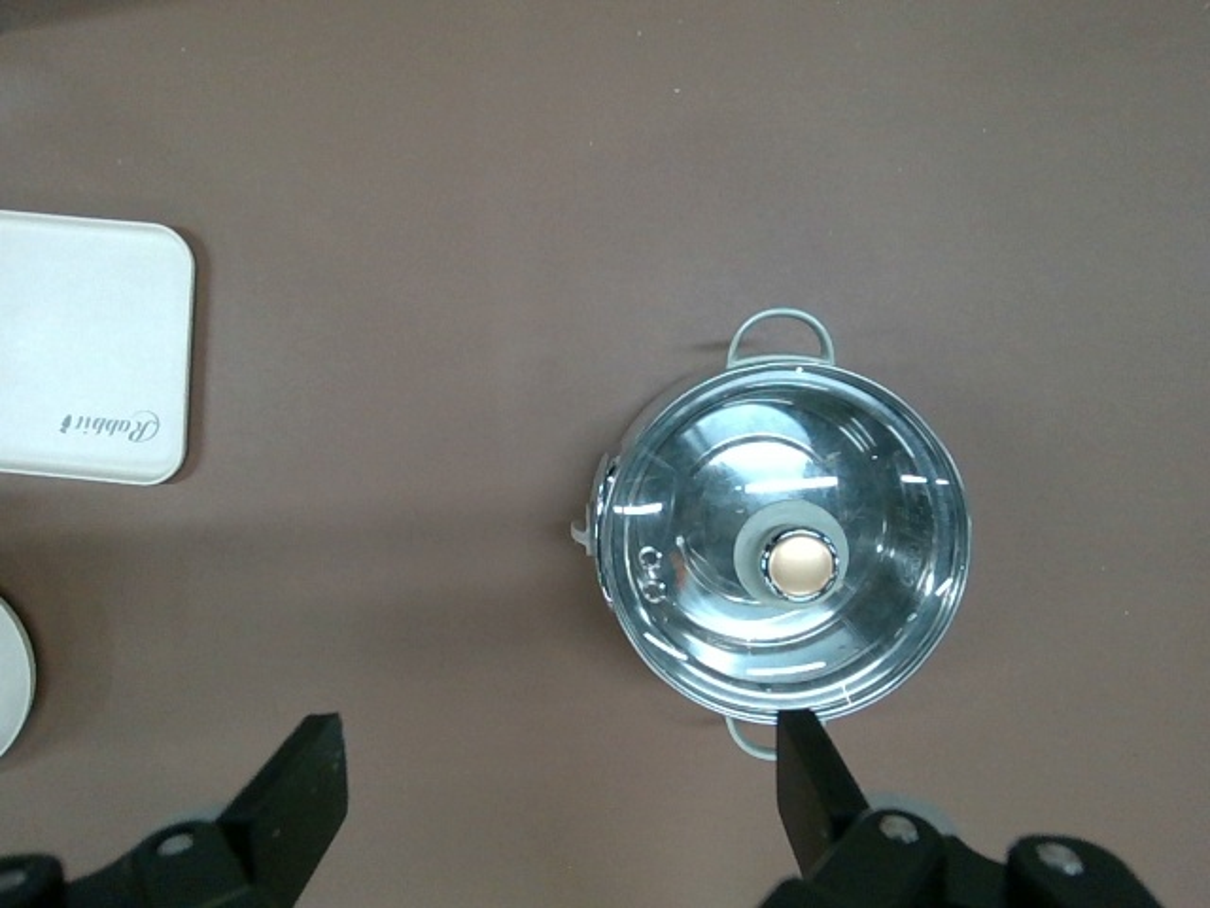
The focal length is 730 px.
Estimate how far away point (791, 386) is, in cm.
48.7
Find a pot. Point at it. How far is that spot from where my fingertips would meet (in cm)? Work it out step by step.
Where the fingertips would meet: at (561, 723), depth ≈ 16.4 cm
Pot: at (783, 557), depth ≈ 43.2 cm
Forward = object depth - fingertip depth = 43.2 - 16.4 = 26.8 cm
Right of the fingertips ≈ 11.3 cm
Down from the fingertips ≈ -0.1 cm
Distance = sqrt(forward^2 + right^2 + down^2) = sqrt(26.8^2 + 11.3^2 + (-0.1)^2) = 29.1 cm
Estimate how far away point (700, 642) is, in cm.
52.4
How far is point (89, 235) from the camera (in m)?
0.61
